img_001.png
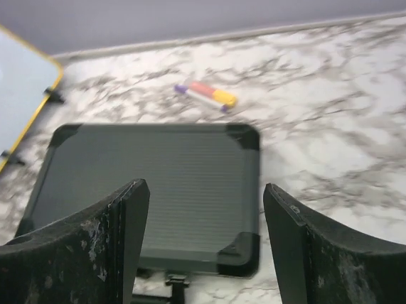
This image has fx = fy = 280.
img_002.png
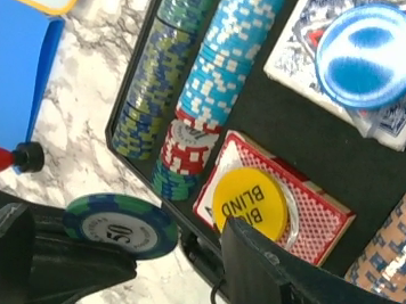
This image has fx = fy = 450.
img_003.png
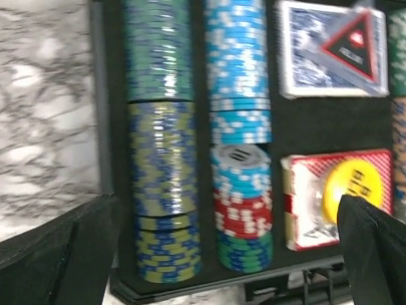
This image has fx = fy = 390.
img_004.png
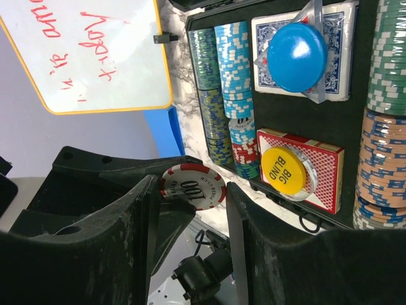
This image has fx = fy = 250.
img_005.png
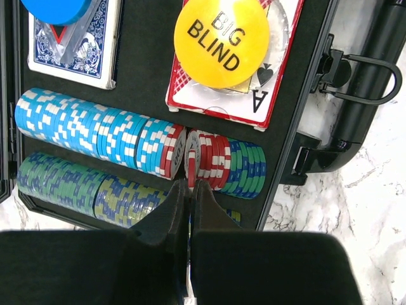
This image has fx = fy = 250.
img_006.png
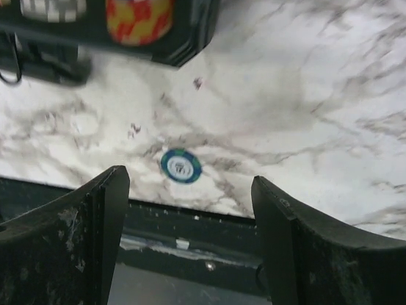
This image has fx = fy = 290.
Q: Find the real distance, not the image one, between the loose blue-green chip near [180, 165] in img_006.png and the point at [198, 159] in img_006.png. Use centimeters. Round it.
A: 2cm
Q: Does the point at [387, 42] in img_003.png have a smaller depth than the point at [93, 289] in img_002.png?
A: no
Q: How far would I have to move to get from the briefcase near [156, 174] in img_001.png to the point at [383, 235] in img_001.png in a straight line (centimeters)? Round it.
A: 34cm
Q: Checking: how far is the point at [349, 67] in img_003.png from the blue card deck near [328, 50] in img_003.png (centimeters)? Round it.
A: 2cm
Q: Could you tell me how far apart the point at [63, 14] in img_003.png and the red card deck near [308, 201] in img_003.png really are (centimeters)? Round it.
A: 21cm
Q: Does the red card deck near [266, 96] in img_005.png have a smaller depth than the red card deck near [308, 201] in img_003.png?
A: yes
